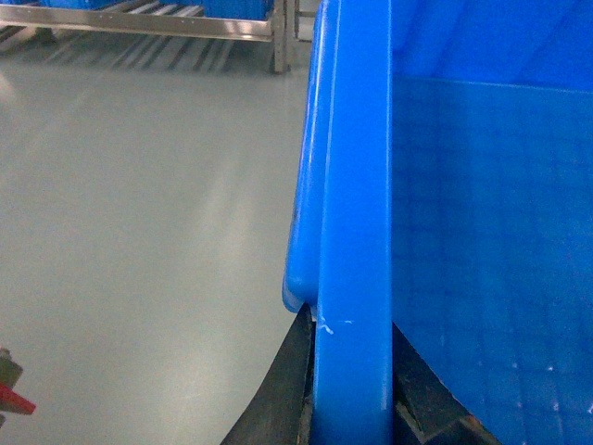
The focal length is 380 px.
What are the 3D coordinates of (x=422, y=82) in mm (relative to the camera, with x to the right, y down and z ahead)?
(90, -115, 284)

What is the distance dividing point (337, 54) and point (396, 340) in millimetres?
69

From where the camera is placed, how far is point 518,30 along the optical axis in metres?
0.24

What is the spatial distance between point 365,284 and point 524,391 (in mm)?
204

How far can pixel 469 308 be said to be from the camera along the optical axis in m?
0.23

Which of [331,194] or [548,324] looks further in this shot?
[548,324]

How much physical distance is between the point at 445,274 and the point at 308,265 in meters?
0.18

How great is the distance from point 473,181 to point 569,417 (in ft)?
0.51

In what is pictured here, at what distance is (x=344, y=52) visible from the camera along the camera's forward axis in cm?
9.1

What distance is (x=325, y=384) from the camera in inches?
2.64

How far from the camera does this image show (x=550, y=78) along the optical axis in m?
0.27

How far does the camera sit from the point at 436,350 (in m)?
0.21

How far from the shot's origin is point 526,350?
22.6 cm

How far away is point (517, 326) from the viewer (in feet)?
0.76

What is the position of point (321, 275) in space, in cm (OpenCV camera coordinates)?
(0.3, 0.9, 7.4)

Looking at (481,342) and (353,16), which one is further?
(481,342)

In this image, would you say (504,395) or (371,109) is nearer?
(371,109)

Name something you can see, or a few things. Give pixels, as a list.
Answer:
- low metal rack (149, 22)
